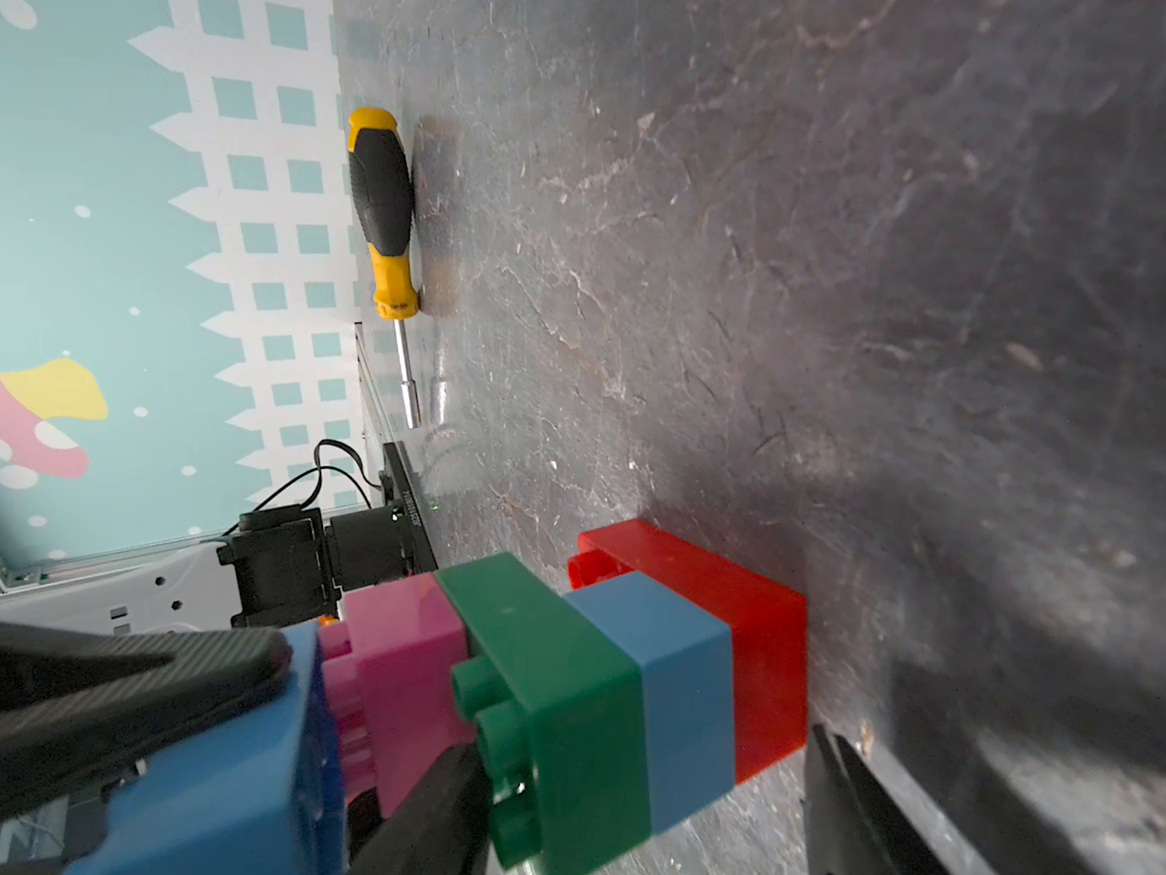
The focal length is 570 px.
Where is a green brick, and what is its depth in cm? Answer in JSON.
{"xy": [544, 684], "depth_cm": 9.0}
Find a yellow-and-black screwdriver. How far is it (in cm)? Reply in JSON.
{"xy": [381, 183], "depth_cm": 31.6}
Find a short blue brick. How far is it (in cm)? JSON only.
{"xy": [680, 641], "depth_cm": 9.9}
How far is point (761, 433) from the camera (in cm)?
11.4
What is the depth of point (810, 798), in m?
0.100
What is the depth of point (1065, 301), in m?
0.067
